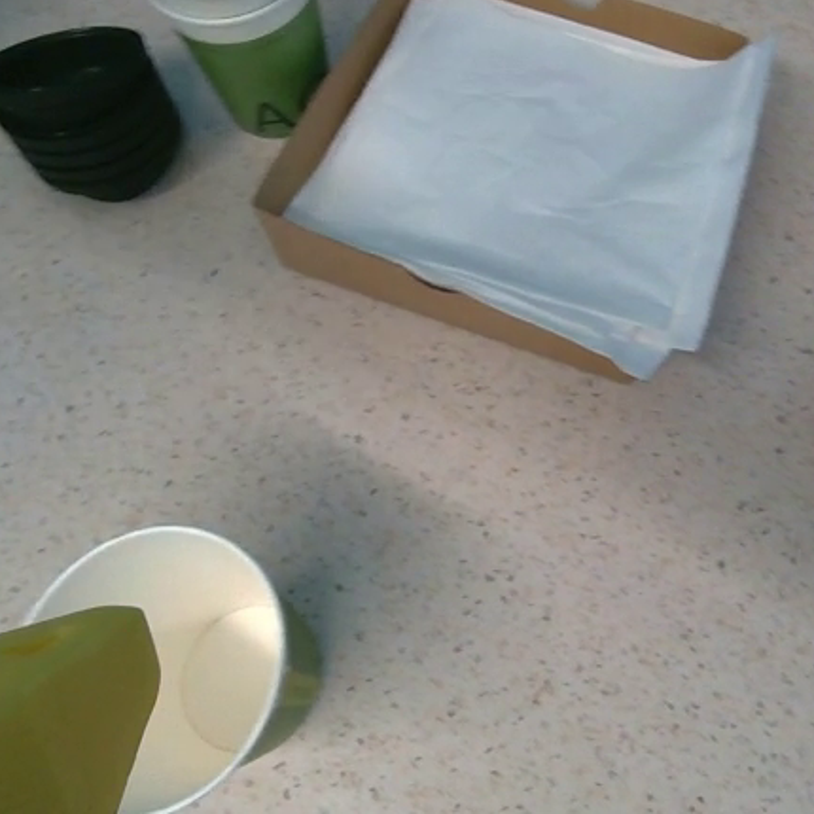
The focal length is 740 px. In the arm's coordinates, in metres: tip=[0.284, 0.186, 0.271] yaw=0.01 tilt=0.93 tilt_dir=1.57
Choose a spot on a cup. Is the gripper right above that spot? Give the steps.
Cup: at (184, 663)
Spot straight below the gripper: (512, 713)
Offset right in the picture ≈ -0.150 m
Offset up in the picture ≈ 0.020 m
Picture right, in the arm's axes = (cos(yaw), sin(yaw)) = (cos(0.01), sin(0.01)) = (1.000, 0.010)
Picture up, in the arm's axes = (-sin(yaw), cos(yaw)) = (-0.010, 1.000)
Move = offset right × picture right + offset up × picture up = -0.150 × (1.000, 0.010) + 0.020 × (-0.010, 1.000) = (-0.150, 0.018) m
Goal = tip + move = (0.284, 0.186) + (-0.150, 0.018) = (0.134, 0.204) m
Distance to move = √((-0.150)² + 0.018²) = 0.151 m
Lined up (within 0.02 m)? 0.151 ≥ 0.02, so no
